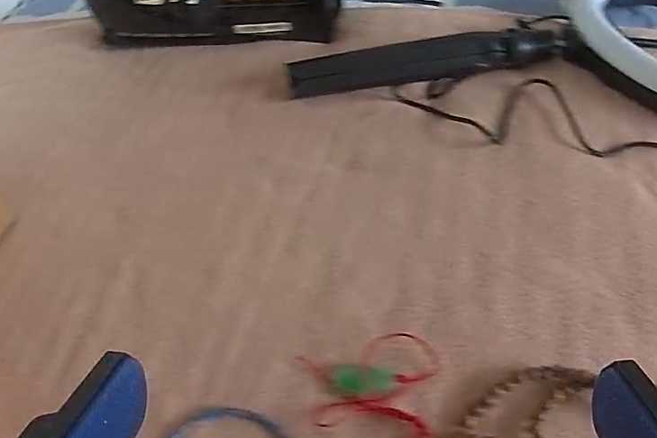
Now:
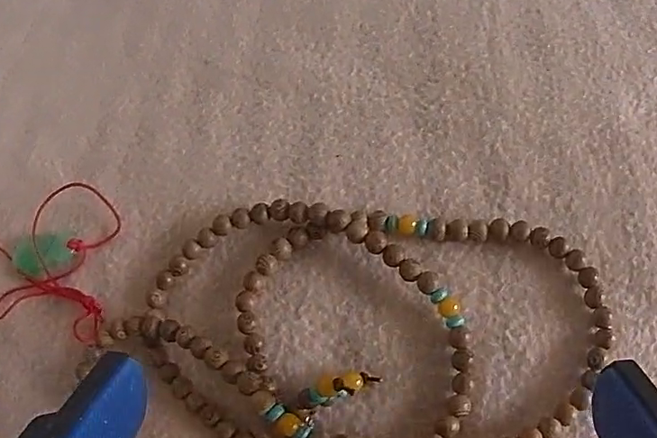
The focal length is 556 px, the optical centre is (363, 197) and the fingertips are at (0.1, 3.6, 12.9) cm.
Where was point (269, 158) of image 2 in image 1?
[542, 335]
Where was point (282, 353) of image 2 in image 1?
out of view
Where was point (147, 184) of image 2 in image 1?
[451, 341]
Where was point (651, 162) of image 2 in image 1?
out of view
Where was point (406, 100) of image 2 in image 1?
[624, 304]
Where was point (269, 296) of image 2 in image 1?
[549, 424]
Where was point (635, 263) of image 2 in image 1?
out of view
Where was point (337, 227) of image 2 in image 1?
[588, 384]
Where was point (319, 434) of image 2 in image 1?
out of view
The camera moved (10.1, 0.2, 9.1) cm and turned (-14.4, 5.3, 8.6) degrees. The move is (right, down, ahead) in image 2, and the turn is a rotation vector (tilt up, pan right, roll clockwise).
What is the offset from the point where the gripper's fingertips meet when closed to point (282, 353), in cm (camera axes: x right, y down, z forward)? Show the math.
Same point in image 1: out of view, so can't triangulate
Depth by eye ≈ 15.8 cm
Right of the camera ≈ -2.4 cm
Down from the camera ≈ 4.6 cm
From the fingertips = (right, down, depth) - fingertips = (-2.4, 4.6, 15.8) - (0.1, 3.6, 12.9) = (-2.5, 1.0, 2.9) cm
If I closed now, would that point be between the fingertips? no
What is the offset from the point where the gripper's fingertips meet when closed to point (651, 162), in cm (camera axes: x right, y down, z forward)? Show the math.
Same point in image 1: out of view, so can't triangulate
Depth by eye ≈ 17.5 cm
Right of the camera ≈ 10.0 cm
Down from the camera ≈ -1.2 cm
From the fingertips = (right, down, depth) - fingertips = (10.0, -1.2, 17.5) - (0.1, 3.6, 12.9) = (9.9, -4.8, 4.6) cm
If I closed now, would that point be between the fingertips? no
